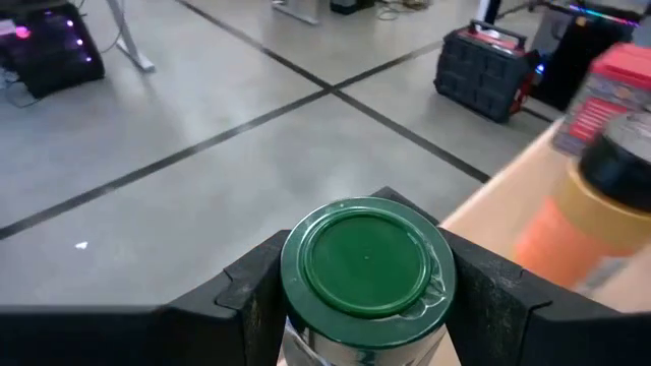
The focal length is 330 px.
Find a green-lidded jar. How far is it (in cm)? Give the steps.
Position in the image: (369, 276)
Edges: (282, 281), (455, 281)
Apparent size = 455 - 282 = 173 px
True size ~ 4.1 cm
Distance from the camera = focal length * true size / apparent size = 330 * 4.1 / 173 = 7.8 cm
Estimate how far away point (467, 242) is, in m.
0.090
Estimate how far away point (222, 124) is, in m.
1.966
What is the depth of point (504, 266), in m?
0.074
